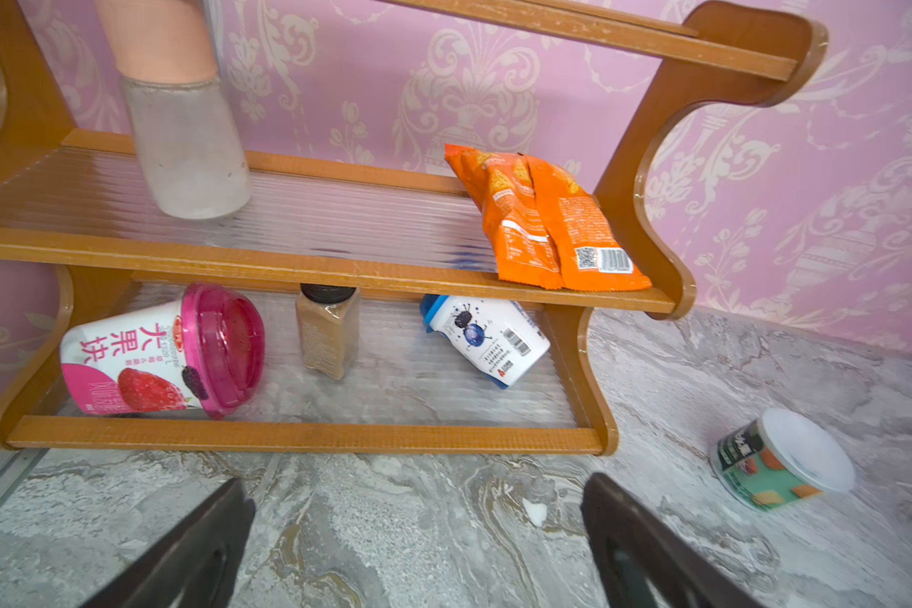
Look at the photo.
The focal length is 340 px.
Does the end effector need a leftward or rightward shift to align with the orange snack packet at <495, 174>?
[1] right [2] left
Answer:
1
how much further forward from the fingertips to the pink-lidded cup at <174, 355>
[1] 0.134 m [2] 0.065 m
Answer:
1
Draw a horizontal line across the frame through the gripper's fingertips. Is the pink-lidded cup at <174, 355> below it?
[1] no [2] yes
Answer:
1
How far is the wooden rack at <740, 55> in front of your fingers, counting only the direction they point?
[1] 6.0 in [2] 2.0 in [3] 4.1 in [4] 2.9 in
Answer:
1
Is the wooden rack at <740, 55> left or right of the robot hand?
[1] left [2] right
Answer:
2
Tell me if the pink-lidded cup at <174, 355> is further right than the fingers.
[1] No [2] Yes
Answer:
1
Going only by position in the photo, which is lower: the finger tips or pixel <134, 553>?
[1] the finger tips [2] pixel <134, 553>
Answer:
2
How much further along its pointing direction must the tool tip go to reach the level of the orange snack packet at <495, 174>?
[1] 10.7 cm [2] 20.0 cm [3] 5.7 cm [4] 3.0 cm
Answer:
2
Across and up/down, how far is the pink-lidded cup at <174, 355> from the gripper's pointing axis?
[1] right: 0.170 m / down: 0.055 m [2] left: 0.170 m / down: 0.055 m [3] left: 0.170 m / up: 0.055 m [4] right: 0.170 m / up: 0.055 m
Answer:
2
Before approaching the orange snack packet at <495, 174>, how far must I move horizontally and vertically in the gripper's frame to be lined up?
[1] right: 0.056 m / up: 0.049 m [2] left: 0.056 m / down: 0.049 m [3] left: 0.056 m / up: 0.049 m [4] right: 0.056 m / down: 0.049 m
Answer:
1
